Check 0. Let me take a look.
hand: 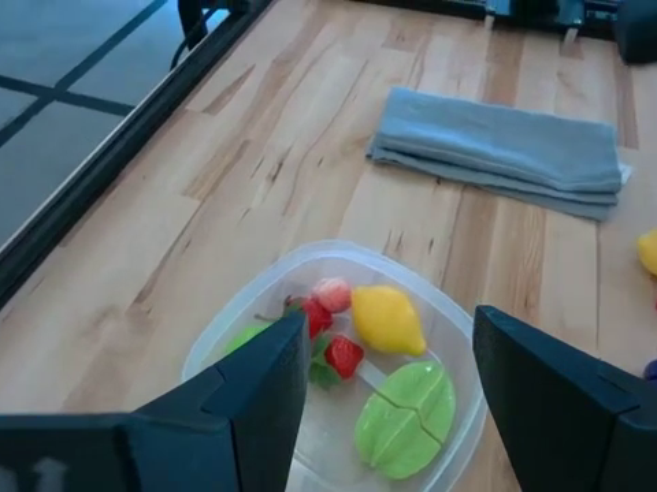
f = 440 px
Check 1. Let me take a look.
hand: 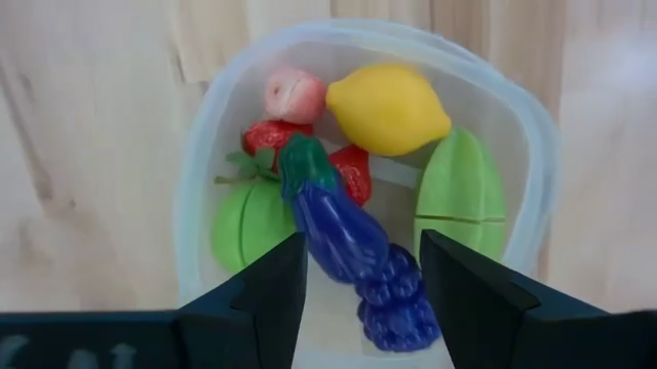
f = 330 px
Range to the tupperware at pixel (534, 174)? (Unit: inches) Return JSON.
{"value_in": 6.2}
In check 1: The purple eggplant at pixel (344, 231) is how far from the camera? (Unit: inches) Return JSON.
{"value_in": 5.6}
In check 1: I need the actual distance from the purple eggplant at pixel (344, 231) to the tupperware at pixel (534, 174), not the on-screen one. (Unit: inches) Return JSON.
{"value_in": 3.8}
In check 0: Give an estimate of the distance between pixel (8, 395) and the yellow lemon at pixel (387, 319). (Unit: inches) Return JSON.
{"value_in": 10.6}
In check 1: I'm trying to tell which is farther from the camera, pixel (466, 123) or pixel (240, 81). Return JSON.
{"value": "pixel (466, 123)"}
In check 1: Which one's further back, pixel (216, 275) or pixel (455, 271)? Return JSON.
{"value": "pixel (216, 275)"}
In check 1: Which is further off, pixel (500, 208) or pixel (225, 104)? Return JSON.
{"value": "pixel (500, 208)"}
